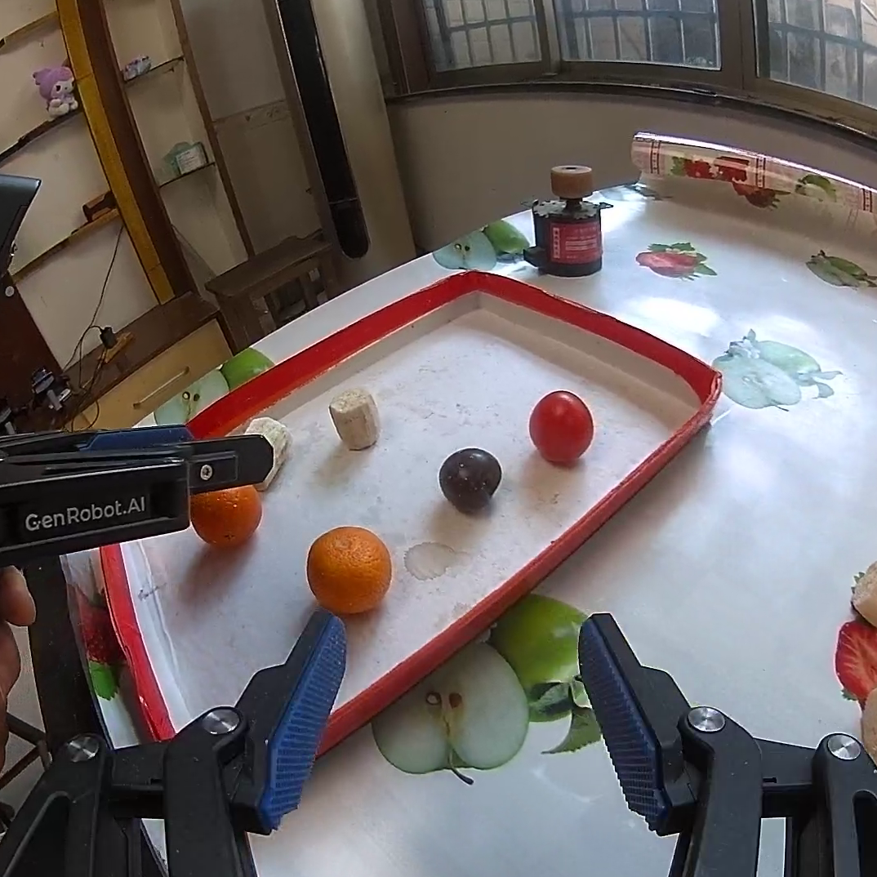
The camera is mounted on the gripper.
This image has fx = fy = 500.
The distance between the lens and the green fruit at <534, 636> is 7.3 inches.
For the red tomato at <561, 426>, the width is 1.2 inches.
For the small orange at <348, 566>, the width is 1.3 inches.
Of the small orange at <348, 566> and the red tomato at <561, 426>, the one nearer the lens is the small orange.
